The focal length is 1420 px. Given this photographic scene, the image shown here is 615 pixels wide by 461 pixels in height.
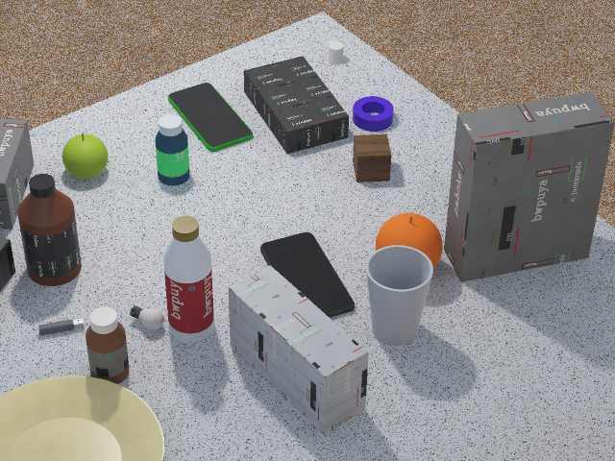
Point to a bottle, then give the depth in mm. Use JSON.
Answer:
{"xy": [172, 151], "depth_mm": 1854}

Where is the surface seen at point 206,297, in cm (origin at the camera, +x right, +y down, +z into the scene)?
(-11.7, 7.7, 164.2)

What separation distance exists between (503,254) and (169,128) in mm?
458

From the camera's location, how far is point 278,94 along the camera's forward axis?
6.502 feet

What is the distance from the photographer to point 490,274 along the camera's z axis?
1.764 metres

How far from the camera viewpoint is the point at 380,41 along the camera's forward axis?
3310 millimetres

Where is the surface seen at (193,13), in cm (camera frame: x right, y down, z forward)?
(-27.2, -51.7, 338.9)

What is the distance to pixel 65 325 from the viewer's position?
5.520 ft

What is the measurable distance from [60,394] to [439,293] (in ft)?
1.564

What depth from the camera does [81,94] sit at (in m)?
3.144

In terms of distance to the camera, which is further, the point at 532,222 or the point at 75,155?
the point at 75,155

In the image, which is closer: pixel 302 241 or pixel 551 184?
pixel 551 184

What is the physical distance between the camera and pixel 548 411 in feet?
5.264

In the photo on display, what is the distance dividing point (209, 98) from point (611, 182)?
3.914 feet

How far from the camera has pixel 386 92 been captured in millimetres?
2054

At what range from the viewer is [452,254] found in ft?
5.822

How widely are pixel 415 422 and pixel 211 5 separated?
6.589 feet

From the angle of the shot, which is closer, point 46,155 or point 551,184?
point 551,184
